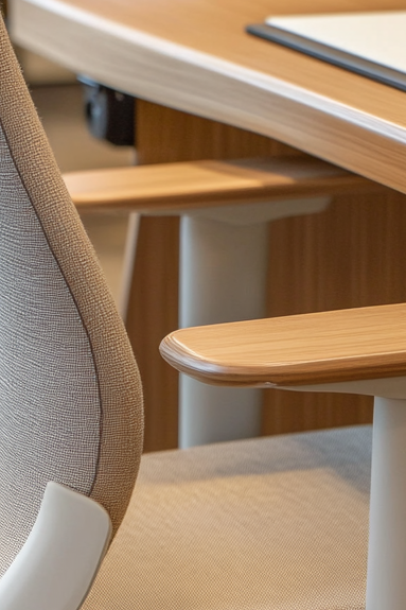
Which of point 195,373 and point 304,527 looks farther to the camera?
point 304,527

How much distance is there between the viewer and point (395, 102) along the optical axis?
45.5 inches

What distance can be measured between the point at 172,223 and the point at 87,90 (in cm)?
15

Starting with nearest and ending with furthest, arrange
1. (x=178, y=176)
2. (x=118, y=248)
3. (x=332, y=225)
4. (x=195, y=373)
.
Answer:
(x=195, y=373) < (x=178, y=176) < (x=332, y=225) < (x=118, y=248)

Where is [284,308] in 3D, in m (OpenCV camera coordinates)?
(0.08, 0.00, 1.64)

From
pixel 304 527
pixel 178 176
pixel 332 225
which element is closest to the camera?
pixel 304 527

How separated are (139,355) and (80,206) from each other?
43cm

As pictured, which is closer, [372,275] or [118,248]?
[372,275]

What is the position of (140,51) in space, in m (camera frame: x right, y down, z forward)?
(-0.05, -0.20, 1.39)

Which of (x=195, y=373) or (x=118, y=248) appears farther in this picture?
(x=118, y=248)

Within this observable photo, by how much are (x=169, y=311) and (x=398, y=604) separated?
0.75m

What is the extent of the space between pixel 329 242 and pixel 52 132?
295 cm

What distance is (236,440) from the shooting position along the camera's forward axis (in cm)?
130

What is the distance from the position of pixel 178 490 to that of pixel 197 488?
0.04 ft

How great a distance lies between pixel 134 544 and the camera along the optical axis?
3.48ft

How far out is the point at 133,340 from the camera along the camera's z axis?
1.63 meters

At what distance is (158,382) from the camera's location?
1.65m

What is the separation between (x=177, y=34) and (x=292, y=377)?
617 mm

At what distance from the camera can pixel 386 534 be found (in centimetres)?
92

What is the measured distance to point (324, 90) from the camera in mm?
1189

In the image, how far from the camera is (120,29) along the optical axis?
1.44 metres

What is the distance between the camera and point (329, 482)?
1168mm

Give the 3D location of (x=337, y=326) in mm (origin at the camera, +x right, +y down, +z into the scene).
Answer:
(70, 11, 919)
